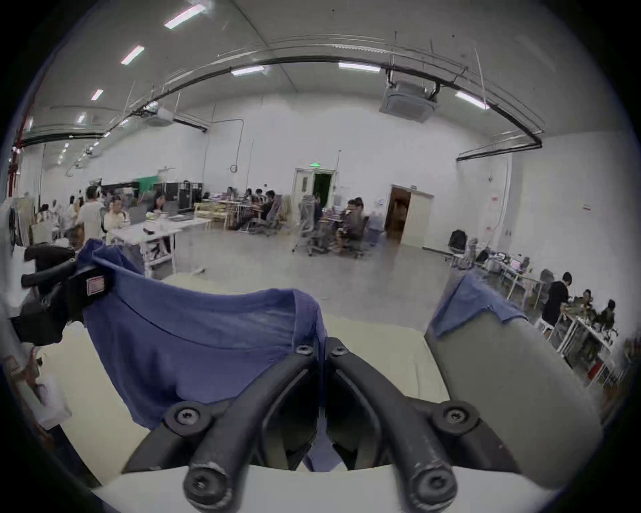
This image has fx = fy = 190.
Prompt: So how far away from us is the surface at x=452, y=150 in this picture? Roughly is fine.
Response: 209 inches

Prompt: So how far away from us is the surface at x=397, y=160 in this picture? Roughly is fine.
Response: 232 inches

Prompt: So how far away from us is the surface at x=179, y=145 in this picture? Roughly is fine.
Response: 268 inches

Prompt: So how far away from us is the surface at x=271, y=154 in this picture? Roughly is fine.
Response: 257 inches

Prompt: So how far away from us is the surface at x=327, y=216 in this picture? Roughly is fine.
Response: 168 inches

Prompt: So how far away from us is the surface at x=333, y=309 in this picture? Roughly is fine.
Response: 90 inches

